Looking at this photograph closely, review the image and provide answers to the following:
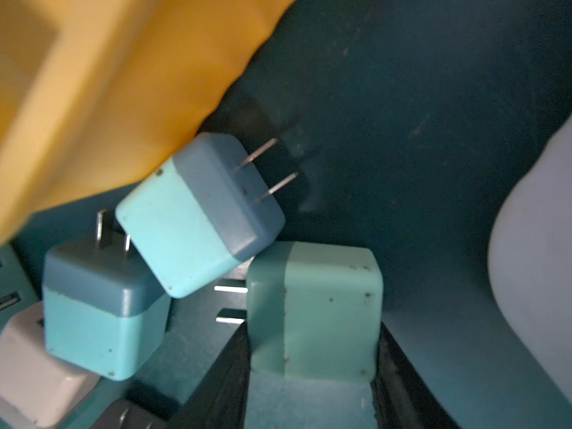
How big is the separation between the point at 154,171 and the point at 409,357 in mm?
123

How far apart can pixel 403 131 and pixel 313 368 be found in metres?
0.09

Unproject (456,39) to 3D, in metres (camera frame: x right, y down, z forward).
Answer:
(0.059, -0.056, 0.077)

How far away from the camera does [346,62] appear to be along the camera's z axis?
0.09 metres

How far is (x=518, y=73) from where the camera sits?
0.07m

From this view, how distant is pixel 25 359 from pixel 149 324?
5.4 centimetres

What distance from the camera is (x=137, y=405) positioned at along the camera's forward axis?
5.53 inches

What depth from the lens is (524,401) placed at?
0.10 m

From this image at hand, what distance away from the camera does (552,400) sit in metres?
0.10

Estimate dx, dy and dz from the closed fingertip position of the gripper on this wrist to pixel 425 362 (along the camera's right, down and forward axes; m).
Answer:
(0.050, 0.013, 0.008)

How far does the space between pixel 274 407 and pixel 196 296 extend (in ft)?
0.21

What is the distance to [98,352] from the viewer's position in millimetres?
102

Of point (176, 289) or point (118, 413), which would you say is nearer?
point (176, 289)

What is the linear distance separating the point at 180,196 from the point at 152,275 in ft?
0.13

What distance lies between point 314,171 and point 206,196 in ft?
0.14

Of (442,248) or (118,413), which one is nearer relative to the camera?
(442,248)

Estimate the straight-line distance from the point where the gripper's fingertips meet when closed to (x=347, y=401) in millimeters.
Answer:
44

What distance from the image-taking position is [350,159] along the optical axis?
0.09m

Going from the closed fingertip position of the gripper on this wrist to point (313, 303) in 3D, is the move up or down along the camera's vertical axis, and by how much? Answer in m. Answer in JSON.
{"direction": "up", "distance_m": 0.019}

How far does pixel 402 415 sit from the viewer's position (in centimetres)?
6.7

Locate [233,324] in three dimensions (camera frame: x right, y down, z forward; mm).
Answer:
(-24, 49, 118)

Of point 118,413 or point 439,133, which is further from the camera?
point 118,413

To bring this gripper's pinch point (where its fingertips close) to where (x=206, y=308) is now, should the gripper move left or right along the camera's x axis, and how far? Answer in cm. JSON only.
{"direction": "left", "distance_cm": 4.9}

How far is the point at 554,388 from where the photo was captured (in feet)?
0.31

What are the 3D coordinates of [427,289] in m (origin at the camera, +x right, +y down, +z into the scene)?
(0.059, 0.029, 0.097)
